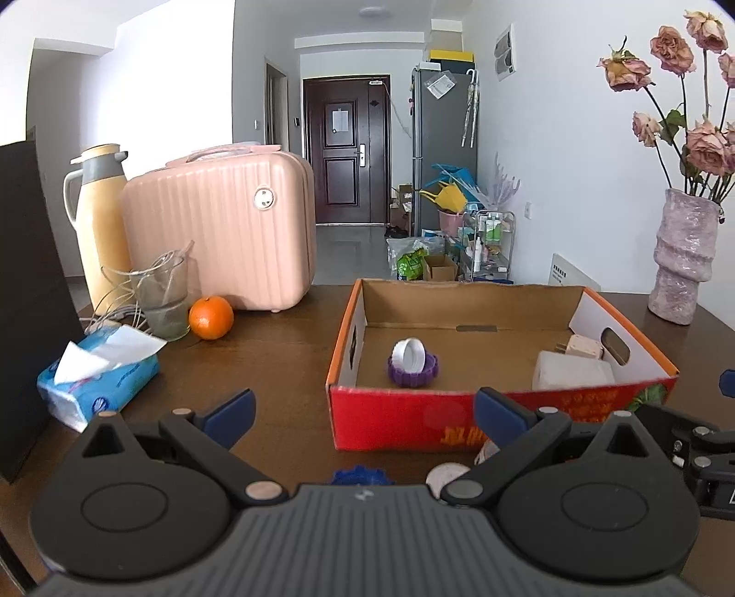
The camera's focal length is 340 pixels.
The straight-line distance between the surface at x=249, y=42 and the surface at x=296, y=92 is 1.59 m.
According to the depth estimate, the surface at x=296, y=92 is 3.79 m from the camera.
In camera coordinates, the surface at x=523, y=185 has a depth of 1.76 m.
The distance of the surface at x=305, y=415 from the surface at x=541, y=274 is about 1.61 m.
